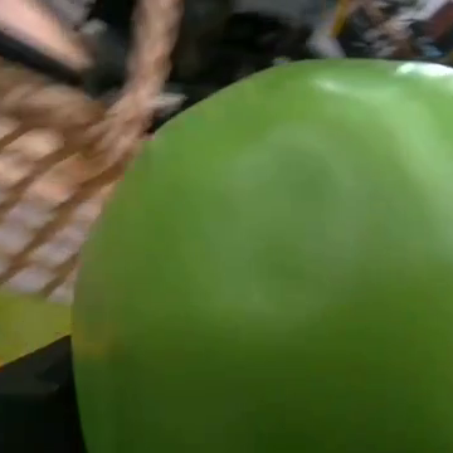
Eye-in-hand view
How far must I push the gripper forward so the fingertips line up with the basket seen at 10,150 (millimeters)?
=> About 82 millimeters
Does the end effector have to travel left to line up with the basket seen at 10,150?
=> Yes
